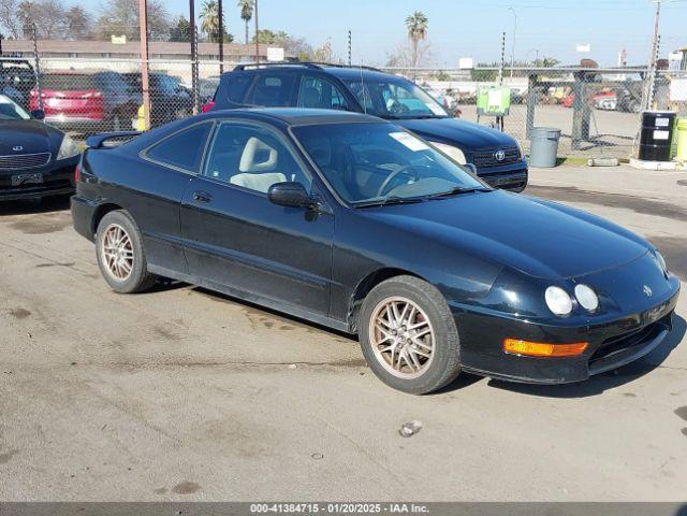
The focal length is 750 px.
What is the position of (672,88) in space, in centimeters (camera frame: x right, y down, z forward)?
(714, -367, 1638)

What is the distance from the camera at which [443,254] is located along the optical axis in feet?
13.4

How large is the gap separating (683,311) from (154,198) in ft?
13.5

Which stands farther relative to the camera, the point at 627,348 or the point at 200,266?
the point at 200,266

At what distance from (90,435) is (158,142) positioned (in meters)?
2.69

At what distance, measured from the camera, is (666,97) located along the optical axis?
16734 millimetres

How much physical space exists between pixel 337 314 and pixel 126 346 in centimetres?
146

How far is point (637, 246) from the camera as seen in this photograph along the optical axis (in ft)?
15.1

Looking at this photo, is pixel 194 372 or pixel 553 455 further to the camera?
pixel 194 372

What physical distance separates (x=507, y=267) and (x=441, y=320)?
44cm

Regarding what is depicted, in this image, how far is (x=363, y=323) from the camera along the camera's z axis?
439cm

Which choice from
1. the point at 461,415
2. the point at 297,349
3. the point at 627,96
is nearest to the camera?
the point at 461,415

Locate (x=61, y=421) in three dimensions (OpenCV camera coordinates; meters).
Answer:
(-1.45, 0.84, 3.89)

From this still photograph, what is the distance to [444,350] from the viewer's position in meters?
4.02

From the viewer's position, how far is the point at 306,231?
15.2 ft

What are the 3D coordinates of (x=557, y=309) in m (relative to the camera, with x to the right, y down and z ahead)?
(1.08, 0.26, 3.82)

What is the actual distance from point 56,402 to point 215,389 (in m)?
0.86

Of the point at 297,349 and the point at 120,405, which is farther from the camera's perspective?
the point at 297,349

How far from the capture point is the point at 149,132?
5980 mm

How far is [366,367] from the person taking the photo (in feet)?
15.2

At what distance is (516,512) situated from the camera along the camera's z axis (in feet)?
10.3

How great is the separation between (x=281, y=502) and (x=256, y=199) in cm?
227

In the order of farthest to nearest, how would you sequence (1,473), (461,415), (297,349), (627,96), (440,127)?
(627,96)
(440,127)
(297,349)
(461,415)
(1,473)
